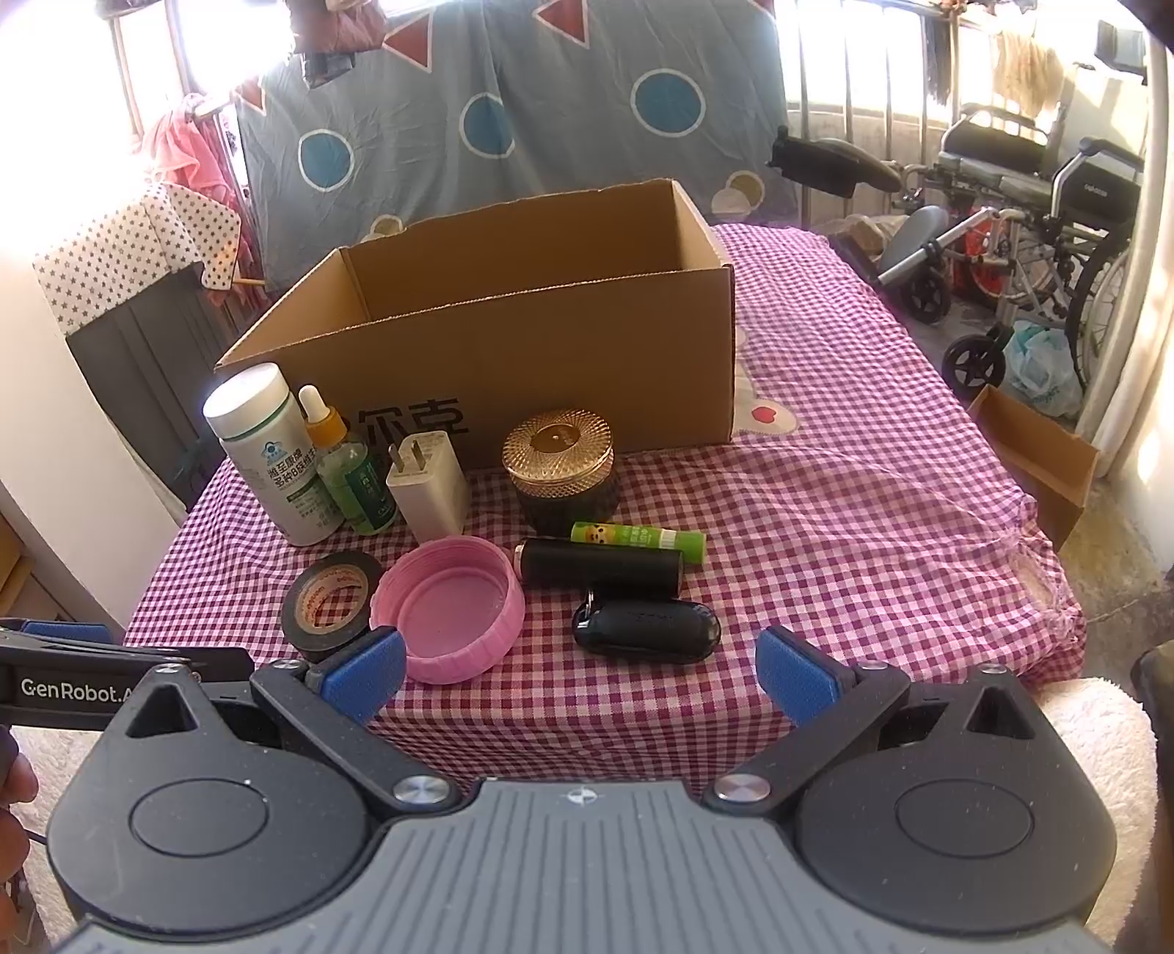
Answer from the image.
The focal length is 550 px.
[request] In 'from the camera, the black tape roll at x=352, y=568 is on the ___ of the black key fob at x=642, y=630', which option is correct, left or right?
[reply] Left
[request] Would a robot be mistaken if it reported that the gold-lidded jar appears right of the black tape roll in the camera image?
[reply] No
